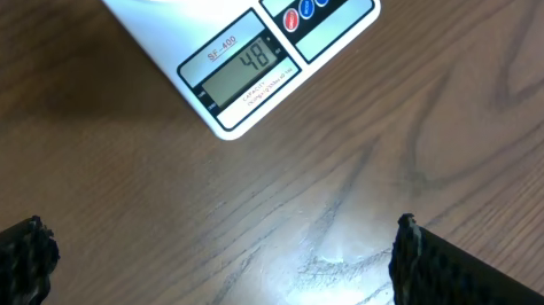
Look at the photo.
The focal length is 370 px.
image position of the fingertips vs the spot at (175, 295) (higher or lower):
higher
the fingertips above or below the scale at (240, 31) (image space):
below
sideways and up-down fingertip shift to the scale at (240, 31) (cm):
0.9 to the right and 1.1 up
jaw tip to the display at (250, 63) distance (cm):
17.2
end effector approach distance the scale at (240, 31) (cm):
17.9
